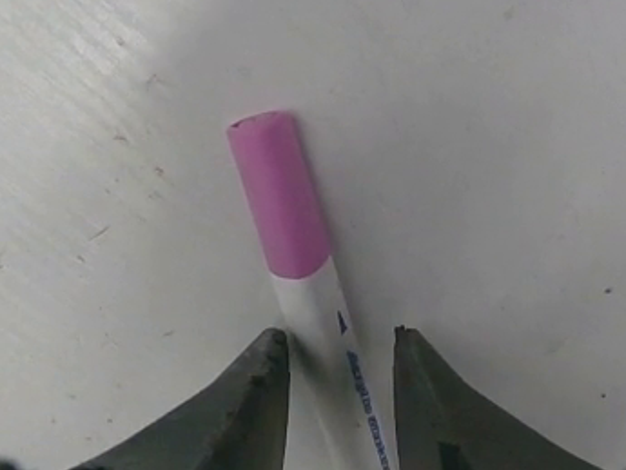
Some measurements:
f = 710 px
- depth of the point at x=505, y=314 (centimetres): 15
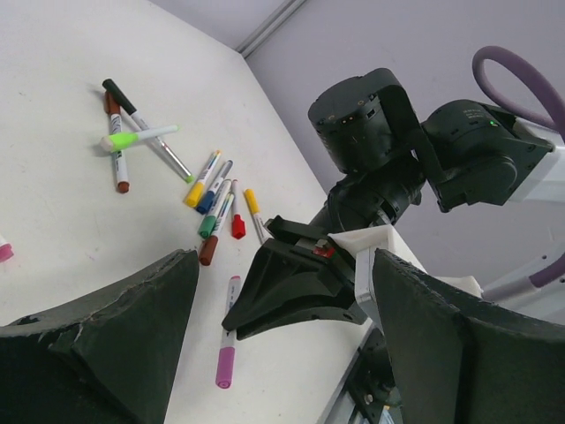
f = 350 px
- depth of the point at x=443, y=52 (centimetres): 72
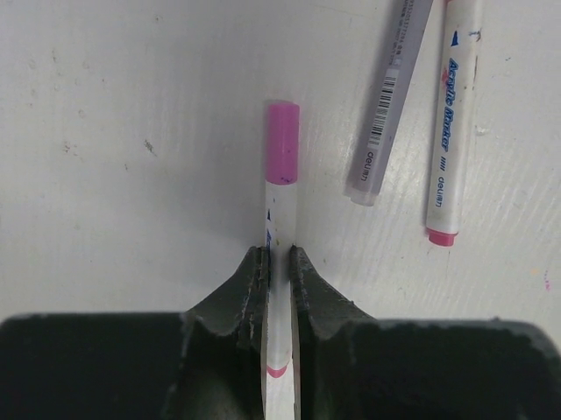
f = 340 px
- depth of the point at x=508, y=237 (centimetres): 15
